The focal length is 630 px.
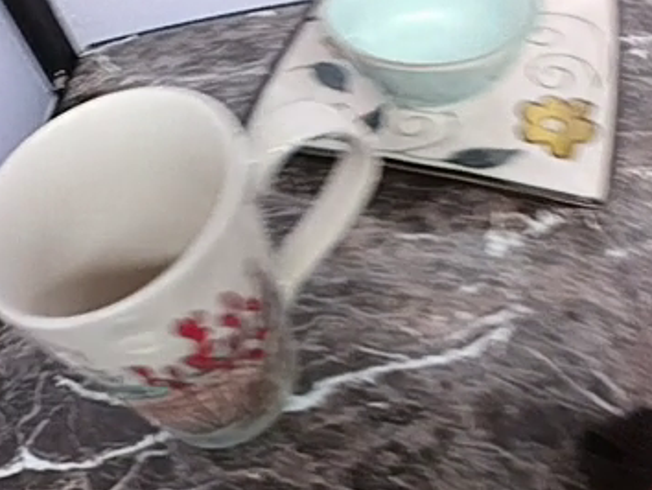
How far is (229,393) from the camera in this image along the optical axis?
0.222 metres

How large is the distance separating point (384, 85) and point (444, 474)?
192 mm

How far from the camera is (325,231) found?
0.250 metres

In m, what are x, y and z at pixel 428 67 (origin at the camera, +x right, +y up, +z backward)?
(0.049, 0.084, -0.288)

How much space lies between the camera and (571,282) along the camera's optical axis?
29.2 centimetres

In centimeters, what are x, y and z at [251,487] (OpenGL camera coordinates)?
(-3.1, -10.5, -25.9)

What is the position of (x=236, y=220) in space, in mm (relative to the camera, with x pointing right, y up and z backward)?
(-25, 7, -174)

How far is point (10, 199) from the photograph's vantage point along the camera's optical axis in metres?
0.196

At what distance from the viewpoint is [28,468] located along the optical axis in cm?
27.6

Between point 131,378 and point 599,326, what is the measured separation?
209 mm

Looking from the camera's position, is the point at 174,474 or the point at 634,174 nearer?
the point at 174,474

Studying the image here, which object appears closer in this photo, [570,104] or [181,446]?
[181,446]

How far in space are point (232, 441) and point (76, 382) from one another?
0.315 ft

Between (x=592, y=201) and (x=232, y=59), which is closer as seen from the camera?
(x=592, y=201)

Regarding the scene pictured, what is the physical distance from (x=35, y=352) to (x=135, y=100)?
0.183 meters

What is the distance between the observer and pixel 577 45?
0.372m

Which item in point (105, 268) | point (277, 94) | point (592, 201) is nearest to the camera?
point (105, 268)

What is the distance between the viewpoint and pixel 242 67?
426 millimetres

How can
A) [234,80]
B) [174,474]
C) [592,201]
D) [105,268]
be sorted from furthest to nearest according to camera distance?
[234,80], [592,201], [174,474], [105,268]

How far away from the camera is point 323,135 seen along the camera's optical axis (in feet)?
0.673

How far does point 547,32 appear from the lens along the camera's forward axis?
38.6cm

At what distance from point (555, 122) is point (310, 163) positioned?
143 mm

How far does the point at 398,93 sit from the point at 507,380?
0.509 feet
